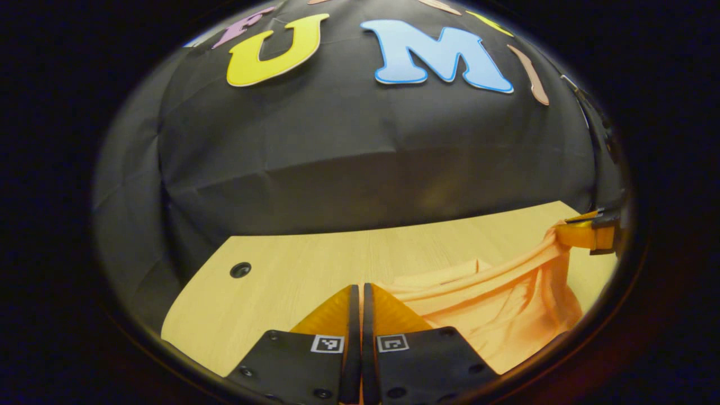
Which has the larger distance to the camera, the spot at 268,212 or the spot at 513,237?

The spot at 268,212.

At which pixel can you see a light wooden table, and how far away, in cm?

292,270, 28.7 cm

